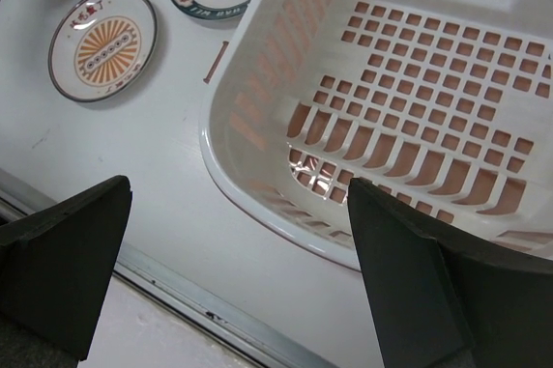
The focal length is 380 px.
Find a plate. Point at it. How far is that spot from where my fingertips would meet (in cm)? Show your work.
Where the fingertips would meet: at (237, 185), depth: about 14.9 cm
Plate: at (102, 44), depth: about 60.4 cm
Ahead = object depth - fingertip depth = 60.4 - 14.9 = 45.5 cm
Right of the fingertips: about -23.3 cm
Down from the fingertips: about -16.5 cm
Straight-line distance = sqrt(ahead^2 + right^2 + down^2) = sqrt(45.5^2 + (-23.3)^2 + (-16.5)^2) = 53.7 cm
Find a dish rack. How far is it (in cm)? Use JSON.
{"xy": [386, 61], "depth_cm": 45.0}
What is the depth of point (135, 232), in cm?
50.3
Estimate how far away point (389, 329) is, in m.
0.10
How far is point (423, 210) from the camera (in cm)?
39.9
